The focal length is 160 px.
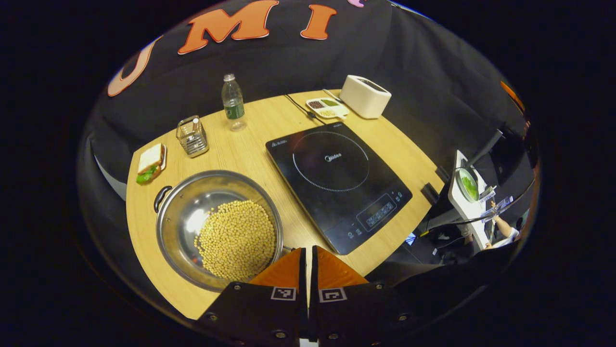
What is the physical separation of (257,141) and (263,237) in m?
0.302

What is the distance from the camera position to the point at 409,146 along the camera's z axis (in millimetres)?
447

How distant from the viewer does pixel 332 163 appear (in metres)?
0.318

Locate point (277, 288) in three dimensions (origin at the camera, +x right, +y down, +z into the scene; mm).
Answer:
(-16, 68, 60)

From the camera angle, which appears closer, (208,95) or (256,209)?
(256,209)

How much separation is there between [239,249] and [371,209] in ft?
0.823

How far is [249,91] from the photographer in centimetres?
54.5

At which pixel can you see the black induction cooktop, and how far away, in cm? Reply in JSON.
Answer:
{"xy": [337, 180], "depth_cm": 29.4}

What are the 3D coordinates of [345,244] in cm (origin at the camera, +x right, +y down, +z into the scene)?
(6.2, 12.6, 22.4)

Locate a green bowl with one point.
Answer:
(467, 182)

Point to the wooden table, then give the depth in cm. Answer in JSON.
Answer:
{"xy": [240, 149], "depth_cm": 39.6}

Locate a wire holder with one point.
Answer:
[191,137]

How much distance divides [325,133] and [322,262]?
13.50 inches

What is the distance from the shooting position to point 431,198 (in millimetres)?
303

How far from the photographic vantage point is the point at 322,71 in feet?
1.889

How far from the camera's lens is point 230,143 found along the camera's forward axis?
40.9cm

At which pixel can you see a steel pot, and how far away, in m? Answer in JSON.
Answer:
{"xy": [183, 212], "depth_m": 0.228}

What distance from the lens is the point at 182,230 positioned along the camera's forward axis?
213 mm

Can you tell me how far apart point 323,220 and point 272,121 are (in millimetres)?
408

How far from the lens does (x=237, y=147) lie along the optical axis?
1.314ft

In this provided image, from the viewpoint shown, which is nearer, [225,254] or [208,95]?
[225,254]

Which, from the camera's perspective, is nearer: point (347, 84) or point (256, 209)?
point (256, 209)

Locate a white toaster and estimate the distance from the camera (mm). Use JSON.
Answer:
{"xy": [365, 96], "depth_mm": 452}
